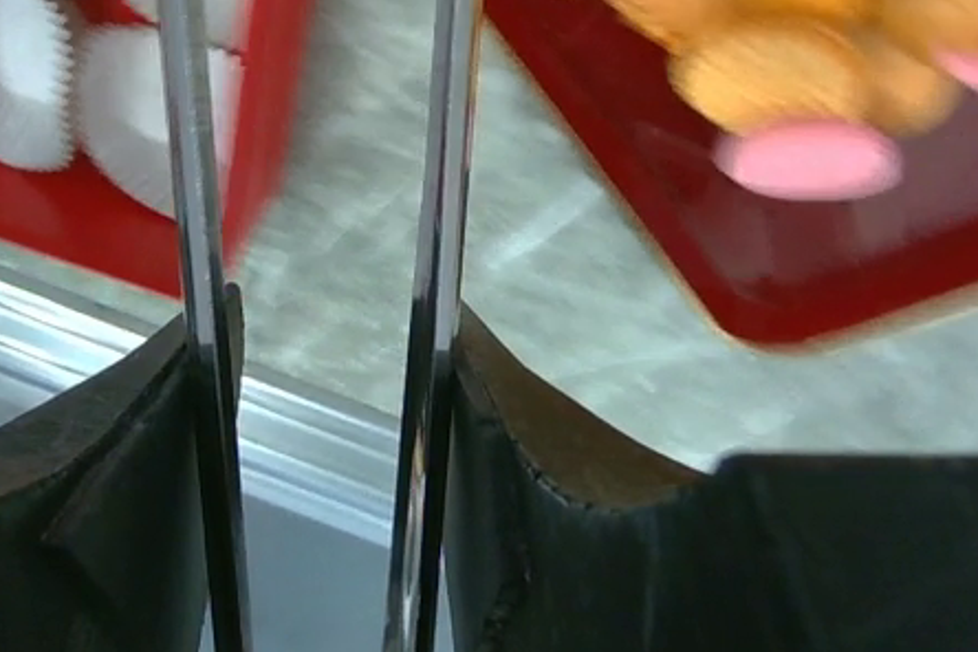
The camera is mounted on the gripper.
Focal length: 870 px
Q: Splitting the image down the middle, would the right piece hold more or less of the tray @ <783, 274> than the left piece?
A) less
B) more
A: B) more
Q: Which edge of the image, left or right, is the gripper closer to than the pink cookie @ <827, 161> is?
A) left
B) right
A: A) left
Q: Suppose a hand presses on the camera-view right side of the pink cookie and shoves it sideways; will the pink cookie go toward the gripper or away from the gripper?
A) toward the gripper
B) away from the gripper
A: A) toward the gripper
